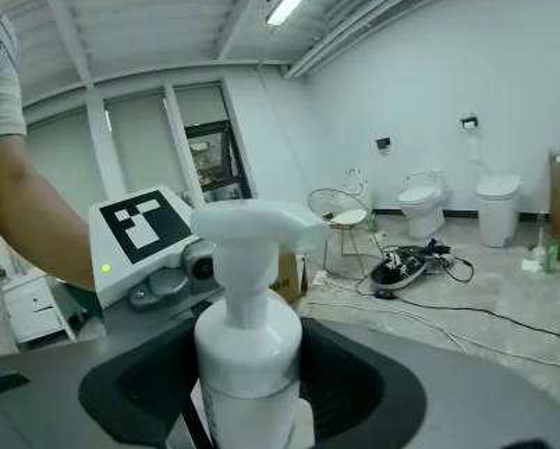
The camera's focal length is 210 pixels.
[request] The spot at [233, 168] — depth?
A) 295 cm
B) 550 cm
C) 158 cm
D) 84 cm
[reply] A)
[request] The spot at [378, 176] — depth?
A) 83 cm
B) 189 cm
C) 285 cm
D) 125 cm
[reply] C)
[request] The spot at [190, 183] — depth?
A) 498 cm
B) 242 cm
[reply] B)
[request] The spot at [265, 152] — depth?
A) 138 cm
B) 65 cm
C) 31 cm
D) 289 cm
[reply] D)
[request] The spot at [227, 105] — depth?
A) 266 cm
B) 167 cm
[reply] A)
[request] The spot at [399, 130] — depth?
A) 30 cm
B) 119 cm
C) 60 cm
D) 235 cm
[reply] D)
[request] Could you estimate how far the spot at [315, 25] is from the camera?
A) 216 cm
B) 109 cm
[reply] A)
